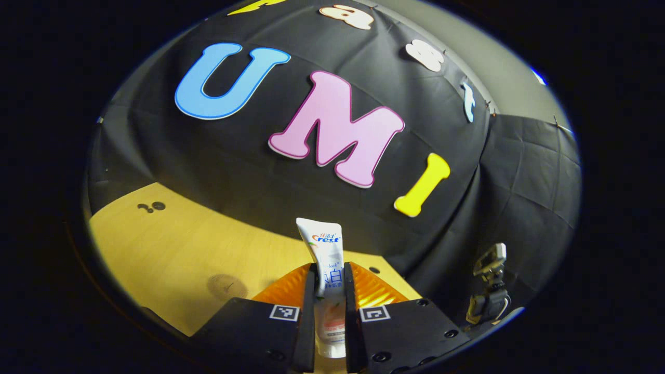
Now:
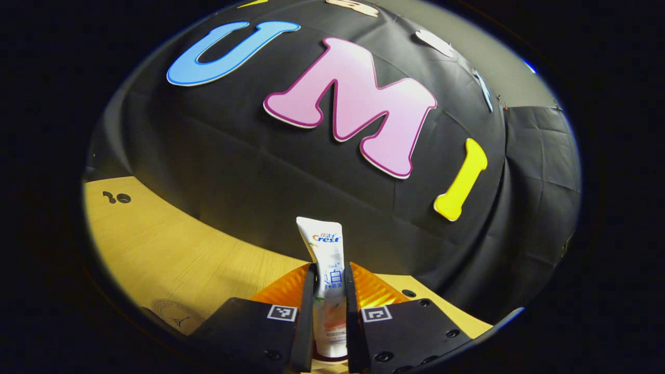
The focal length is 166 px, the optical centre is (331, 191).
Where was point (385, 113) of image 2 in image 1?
[355, 142]
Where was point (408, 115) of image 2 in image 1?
[374, 141]
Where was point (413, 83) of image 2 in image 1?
[384, 111]
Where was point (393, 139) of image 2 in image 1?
[359, 162]
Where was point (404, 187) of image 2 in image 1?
[367, 192]
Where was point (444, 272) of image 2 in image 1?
[411, 257]
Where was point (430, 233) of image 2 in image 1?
[392, 224]
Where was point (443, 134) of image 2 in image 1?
[407, 151]
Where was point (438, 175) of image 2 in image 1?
[397, 183]
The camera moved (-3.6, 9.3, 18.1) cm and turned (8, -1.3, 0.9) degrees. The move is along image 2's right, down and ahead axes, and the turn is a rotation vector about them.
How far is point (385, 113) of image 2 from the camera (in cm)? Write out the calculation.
In image 1: (355, 142)
Lens distortion: too large to triangulate
Estimated depth ≈ 31.2 cm
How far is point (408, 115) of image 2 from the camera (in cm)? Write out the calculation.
In image 1: (374, 141)
Lens distortion: too large to triangulate
Estimated depth ≈ 32.8 cm
